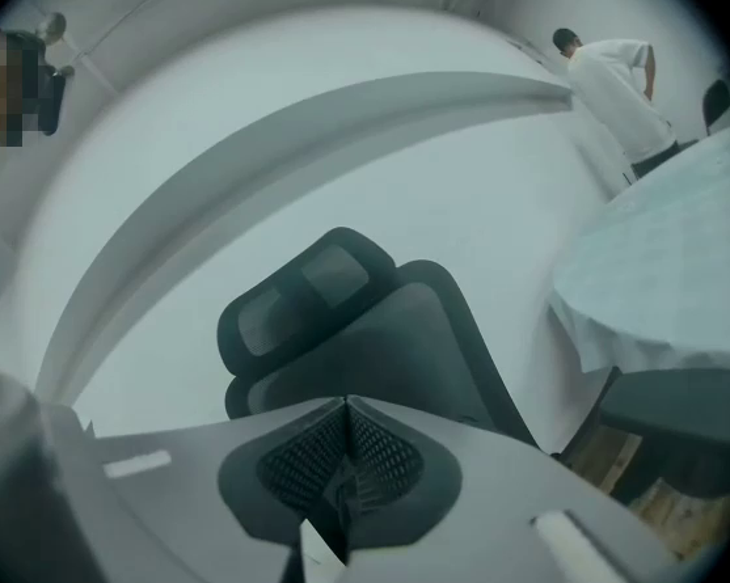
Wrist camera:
Q: Which is the closer of the two, pixel (355, 138) or pixel (469, 412)?
A: Pixel (469, 412).
Q: Which is the closer of the two, pixel (239, 229) or pixel (338, 346)?
A: Pixel (338, 346).
Q: Which is the closer of the two, pixel (401, 138) or pixel (207, 186)?
A: Pixel (207, 186).
